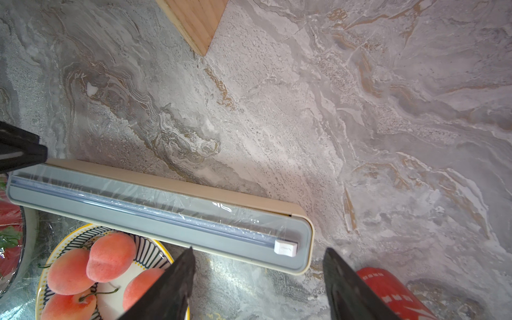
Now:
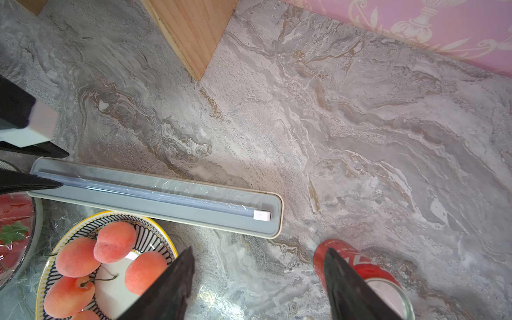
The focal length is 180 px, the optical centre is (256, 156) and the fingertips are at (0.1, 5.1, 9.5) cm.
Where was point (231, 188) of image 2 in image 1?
[244, 205]
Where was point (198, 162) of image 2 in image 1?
[205, 162]
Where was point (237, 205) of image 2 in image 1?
[252, 231]
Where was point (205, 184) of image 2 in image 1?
[212, 200]
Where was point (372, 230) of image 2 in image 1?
[425, 258]
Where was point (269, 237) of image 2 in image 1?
[294, 272]
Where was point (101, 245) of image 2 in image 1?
[94, 264]
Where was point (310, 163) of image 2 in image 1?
[347, 168]
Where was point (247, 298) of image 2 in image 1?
out of view
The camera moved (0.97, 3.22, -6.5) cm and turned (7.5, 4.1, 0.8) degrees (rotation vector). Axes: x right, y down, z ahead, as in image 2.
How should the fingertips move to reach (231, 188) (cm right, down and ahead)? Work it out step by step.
Match in image 1: (244, 205)
Lens distortion: small
With the camera's turn undone = (244, 205) rotated by (-7.5, -4.1, -0.8) degrees = (231, 232)
Parallax in y = 232 - 188 = 44 px
Pixels from centre = 232 - 156 = 76 px
Depth = (focal length * move down - pixels from centre * move ahead) / parallax = (180 * 3.22 - 76 * (-6.5)) / 44 = (579.6 - (-494)) / 44 = 1073.6 / 44 = 24.4 cm
Right of the camera: about -3.4 cm
Down from the camera: about 4.0 cm
Offset = (right, down, depth) - fingertips = (-3.4, 4.0, 24.4) - (0.1, 5.1, 9.5) = (-3.5, -1.1, 14.9) cm
Between the fingers? no
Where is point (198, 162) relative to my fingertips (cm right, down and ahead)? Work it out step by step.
Match in image 1: (205, 162)
Lens distortion: small
With the camera's turn undone = (205, 162) rotated by (-7.5, -4.1, -0.8) degrees = (190, 187)
Parallax in y = 187 - 162 = 25 px
Pixels from centre = 187 - 156 = 31 px
Depth = (focal length * move down - pixels from centre * move ahead) / parallax = (180 * 3.22 - 31 * (-6.5)) / 25 = (579.6 - (-201.5)) / 25 = 781.1 / 25 = 31.2 cm
Right of the camera = (x - centre x) * depth / focal length = (198 - 256) * 31.2 / 180 = -10.1 cm
Down from the camera = (y - centre y) * depth / focal length = (162 - 156) * 31.2 / 180 = 1.0 cm
Offset = (right, down, depth) - fingertips = (-10.1, 1.0, 31.2) - (0.1, 5.1, 9.5) = (-10.2, -4.1, 21.7) cm
Between the fingers? no
